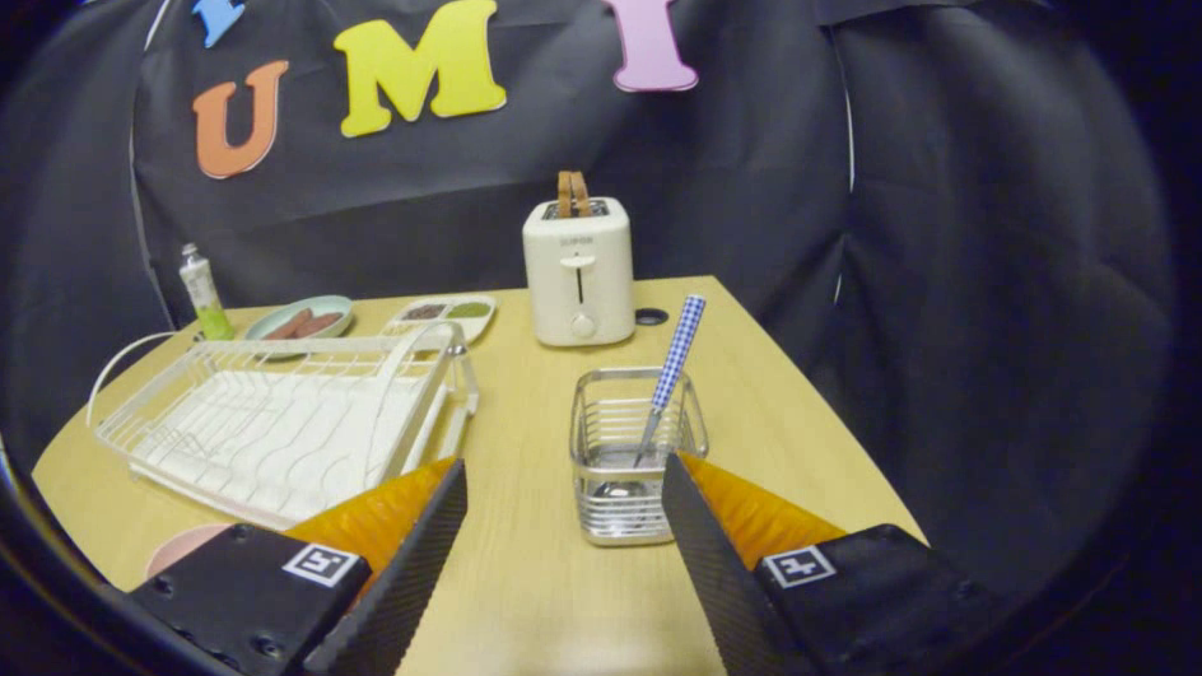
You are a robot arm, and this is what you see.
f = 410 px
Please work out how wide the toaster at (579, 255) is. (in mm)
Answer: 112 millimeters.
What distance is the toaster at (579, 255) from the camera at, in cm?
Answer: 41.8 centimeters.
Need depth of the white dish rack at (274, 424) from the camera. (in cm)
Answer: 32.3 centimeters.
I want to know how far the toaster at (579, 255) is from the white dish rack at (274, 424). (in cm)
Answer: 38.6 centimeters.
